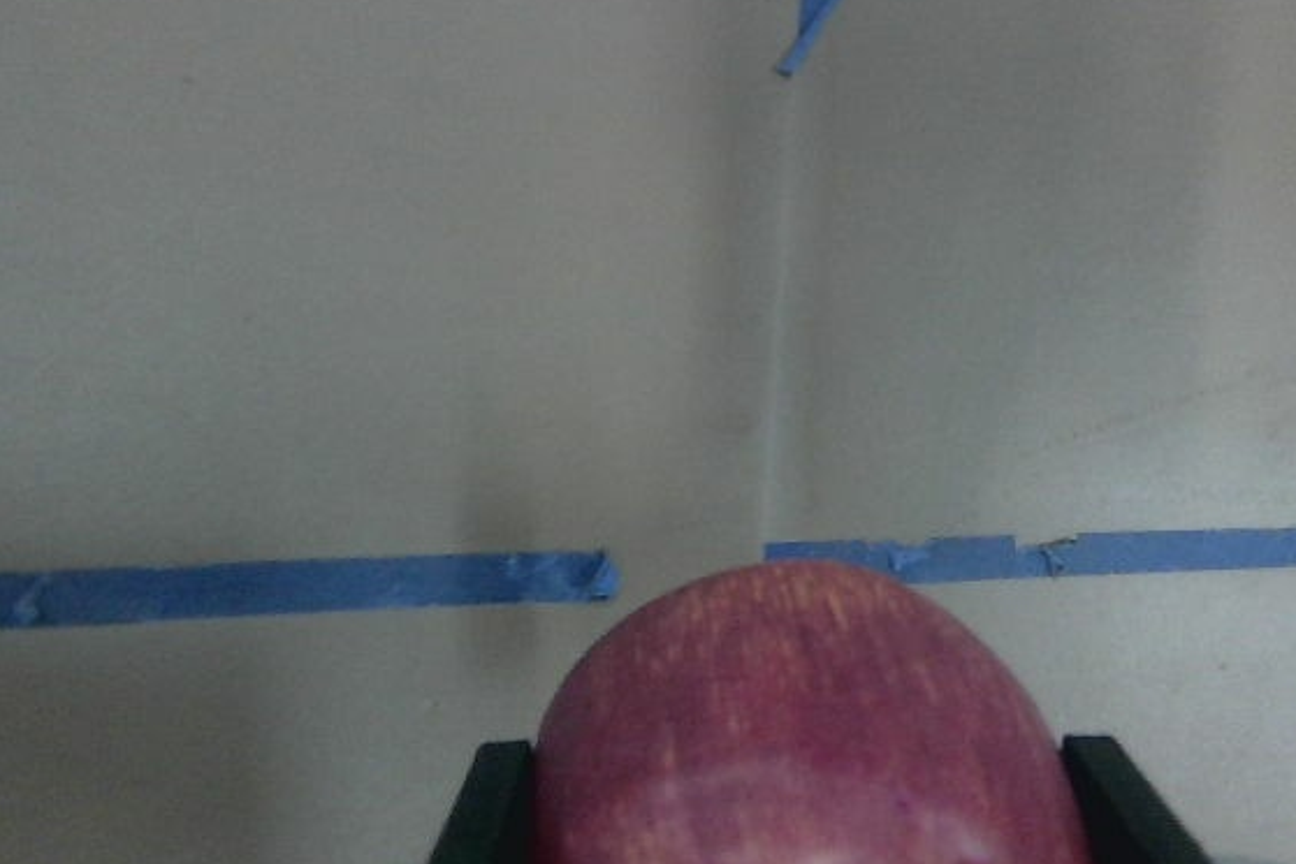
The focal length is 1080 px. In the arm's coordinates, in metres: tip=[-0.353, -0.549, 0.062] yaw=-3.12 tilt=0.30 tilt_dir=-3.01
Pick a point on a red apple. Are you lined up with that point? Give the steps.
Red apple: at (787, 760)
Where the gripper would land: (792, 780)
Error right in the image ≈ -0.012 m
Error up in the image ≈ 0.017 m
Image right, in the arm's axes = (cos(yaw), sin(yaw)) = (cos(-3.12), sin(-3.12)) = (-1.000, -0.022)
Image up, in the arm's axes = (-sin(yaw), cos(yaw)) = (0.022, -1.000)
Move = error right × image right + error up × image up = -0.012 × (-1.000, -0.022) + 0.017 × (0.022, -1.000) = (0.012, -0.017) m
Target = tip + move = (-0.353, -0.549) + (0.012, -0.017) = (-0.341, -0.566) m
Distance to move = √(0.012² + (-0.017)²) = 0.021 m
Lined up (within 0.02 m)? 0.021 ≥ 0.02, so no
